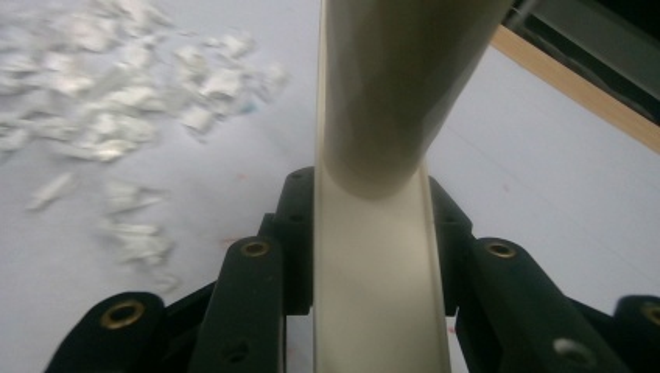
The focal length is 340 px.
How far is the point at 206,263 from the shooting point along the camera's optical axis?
18.7 cm

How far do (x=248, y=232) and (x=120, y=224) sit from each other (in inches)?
2.75

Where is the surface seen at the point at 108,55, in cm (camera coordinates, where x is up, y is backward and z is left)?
(9.6, -24.5, 16.1)

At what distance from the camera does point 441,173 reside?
0.258 metres

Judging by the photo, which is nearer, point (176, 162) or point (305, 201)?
point (305, 201)

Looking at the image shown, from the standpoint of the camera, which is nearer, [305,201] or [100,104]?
[305,201]

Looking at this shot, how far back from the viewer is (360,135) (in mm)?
77

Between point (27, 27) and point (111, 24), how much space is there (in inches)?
2.04

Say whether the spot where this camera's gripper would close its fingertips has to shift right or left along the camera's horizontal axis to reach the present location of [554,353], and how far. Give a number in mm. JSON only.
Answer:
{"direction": "right", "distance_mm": 23}

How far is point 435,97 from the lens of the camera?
0.065 metres

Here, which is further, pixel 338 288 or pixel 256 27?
pixel 256 27

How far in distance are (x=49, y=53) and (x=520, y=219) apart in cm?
35.6

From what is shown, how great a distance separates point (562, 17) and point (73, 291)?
1.710m

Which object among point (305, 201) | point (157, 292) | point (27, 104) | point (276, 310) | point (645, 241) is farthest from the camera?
point (645, 241)

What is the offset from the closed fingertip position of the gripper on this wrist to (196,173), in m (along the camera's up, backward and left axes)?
(0.015, -0.101, 0.093)

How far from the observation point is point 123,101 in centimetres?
22.8

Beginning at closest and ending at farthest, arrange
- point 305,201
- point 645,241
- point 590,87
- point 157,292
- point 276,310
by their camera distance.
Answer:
1. point 276,310
2. point 305,201
3. point 157,292
4. point 645,241
5. point 590,87

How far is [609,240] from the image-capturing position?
25.9 centimetres

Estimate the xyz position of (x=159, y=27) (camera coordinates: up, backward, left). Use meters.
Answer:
(0.130, -0.273, 0.138)

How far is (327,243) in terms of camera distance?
0.258 ft

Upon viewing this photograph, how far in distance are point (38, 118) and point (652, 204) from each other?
0.470 metres

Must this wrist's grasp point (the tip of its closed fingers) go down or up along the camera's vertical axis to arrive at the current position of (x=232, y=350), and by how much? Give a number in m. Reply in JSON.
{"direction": "down", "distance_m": 0.017}

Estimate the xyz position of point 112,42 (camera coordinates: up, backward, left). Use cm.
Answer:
(10.8, -25.2, 16.2)

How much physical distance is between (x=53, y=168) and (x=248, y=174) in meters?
0.111

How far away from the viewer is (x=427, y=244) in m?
0.078

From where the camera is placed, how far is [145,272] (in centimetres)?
17.8

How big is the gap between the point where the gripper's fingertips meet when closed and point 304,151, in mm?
135
